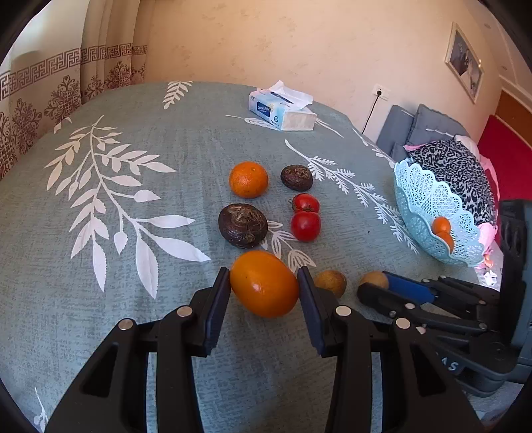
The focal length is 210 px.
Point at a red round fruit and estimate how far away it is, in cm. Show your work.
Location: (305, 224)
Edge pixels: (305, 211), (305, 241)
Size in pixels = 241 − 211 = 30 px
Actual size ≈ 2.8 cm
Depth = focal length × actual size ÷ size in pixels = 210 × 2.8 ÷ 30 = 19.6 cm
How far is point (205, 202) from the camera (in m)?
0.195
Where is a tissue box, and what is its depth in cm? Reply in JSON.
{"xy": [266, 104], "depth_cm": 36.0}
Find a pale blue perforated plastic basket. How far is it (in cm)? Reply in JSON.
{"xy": [424, 199], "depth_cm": 30.3}
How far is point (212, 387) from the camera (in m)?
0.089
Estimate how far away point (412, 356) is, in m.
0.047
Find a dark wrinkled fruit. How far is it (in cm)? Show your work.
Location: (242, 224)
Edge pixels: (218, 226), (267, 226)
Size in pixels = 267 − 218 = 49 px
Actual size ≈ 4.0 cm
Depth = focal length × actual size ÷ size in pixels = 210 × 4.0 ÷ 49 = 17.1 cm
